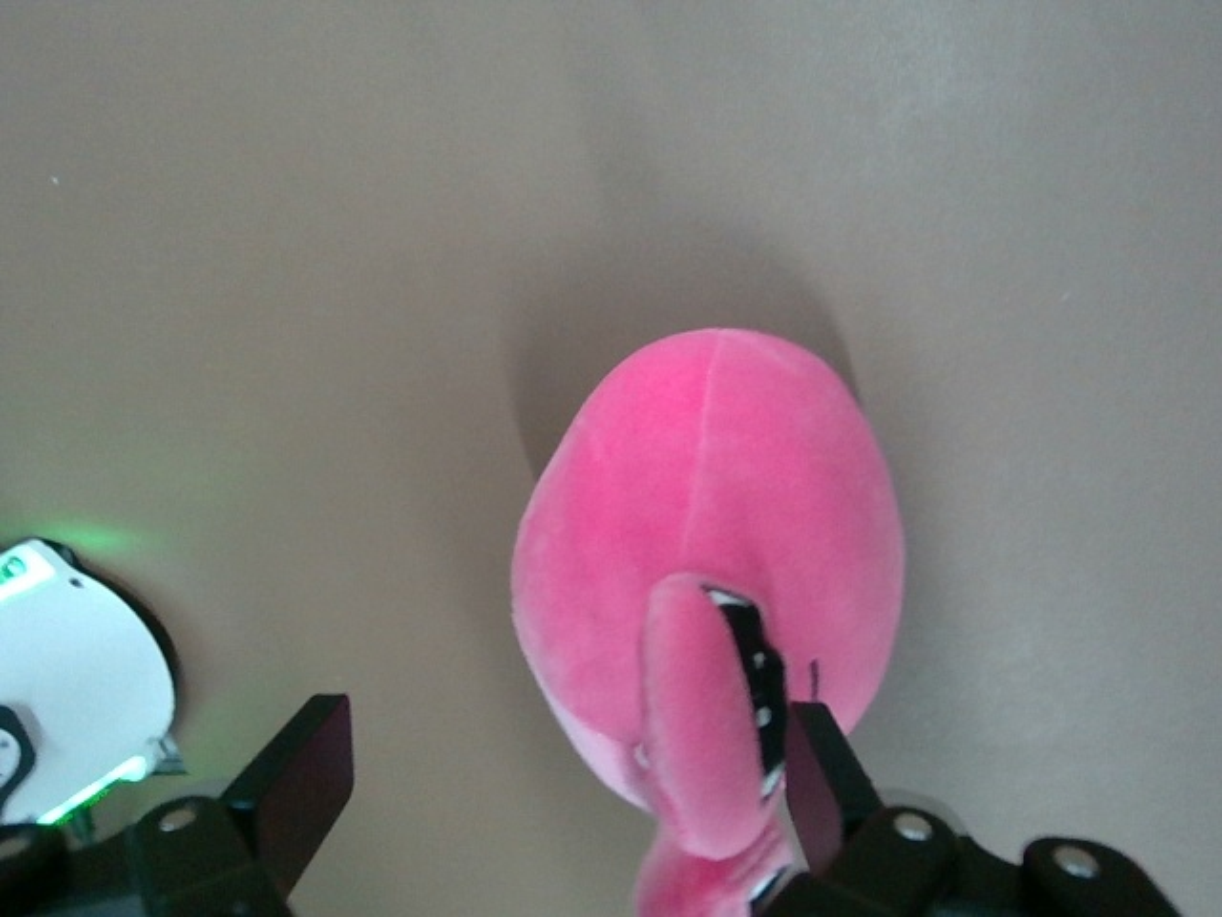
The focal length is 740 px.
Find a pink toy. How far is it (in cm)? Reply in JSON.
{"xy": [711, 539], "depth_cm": 21.5}
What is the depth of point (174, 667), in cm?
49.6
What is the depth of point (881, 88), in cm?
27.4
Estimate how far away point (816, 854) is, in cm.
12.4
